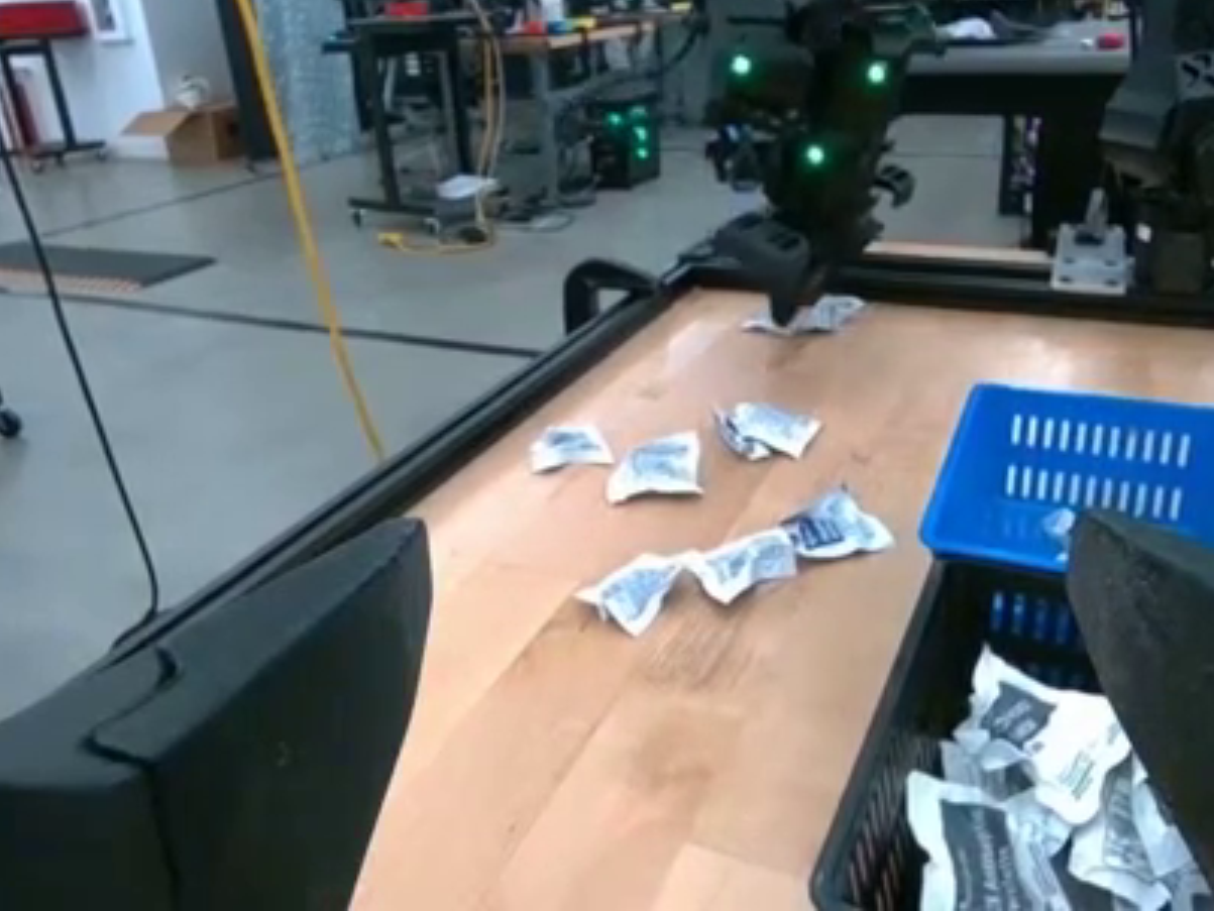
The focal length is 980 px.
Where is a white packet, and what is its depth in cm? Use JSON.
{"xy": [661, 467], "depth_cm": 53.0}
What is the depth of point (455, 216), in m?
3.673
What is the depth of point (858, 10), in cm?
56.0
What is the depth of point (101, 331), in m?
2.894
